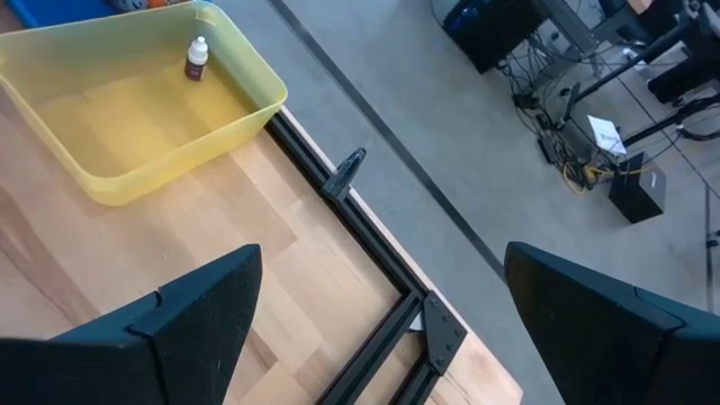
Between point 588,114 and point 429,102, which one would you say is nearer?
point 429,102

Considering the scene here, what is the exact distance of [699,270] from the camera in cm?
267.2

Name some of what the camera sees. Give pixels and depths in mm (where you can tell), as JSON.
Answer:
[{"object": "yellow bin", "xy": [243, 107]}, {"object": "small brown bottle", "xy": [198, 59], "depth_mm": 350}]

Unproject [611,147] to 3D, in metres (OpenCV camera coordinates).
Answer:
(1.978, -0.406, 2.813)

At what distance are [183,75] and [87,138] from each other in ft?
0.376

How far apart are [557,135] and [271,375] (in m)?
2.793

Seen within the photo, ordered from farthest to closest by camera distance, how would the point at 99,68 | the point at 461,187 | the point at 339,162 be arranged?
the point at 461,187
the point at 339,162
the point at 99,68

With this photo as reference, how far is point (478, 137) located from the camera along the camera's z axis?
6.891ft

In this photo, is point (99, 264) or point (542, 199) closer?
point (99, 264)

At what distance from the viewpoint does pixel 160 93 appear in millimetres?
352

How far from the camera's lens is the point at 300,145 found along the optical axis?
392 mm

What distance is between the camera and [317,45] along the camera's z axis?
1787 millimetres

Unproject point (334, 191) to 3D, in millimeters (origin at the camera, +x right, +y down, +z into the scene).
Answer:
(-22, -9, 371)

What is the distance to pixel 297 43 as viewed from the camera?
1728 millimetres

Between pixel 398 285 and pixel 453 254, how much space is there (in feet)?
4.234

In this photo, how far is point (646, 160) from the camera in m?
2.765

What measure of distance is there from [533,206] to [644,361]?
2215mm

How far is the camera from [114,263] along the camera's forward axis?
0.273m
